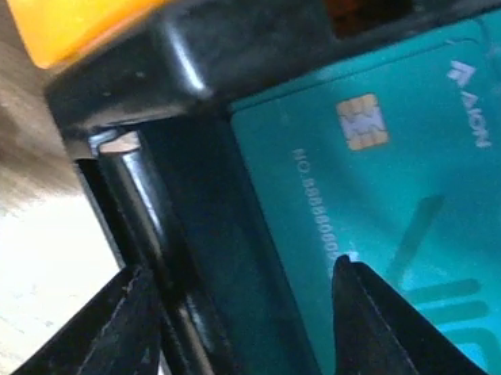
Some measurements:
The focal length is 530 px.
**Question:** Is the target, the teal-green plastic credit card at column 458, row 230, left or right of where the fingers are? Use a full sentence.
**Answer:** The side of the gripper that the teal-green plastic credit card at column 458, row 230 is on is the right.

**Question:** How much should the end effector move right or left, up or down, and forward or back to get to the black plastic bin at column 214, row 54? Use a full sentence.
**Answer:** Relative to the jaws and in their own frame, the black plastic bin at column 214, row 54 is 0.3 centimeters left, 5.7 centimeters up and 3.0 centimeters back.

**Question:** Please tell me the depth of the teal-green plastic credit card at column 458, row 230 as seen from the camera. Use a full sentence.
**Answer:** Measured from the camera, the teal-green plastic credit card at column 458, row 230 is 11.3 centimeters away.

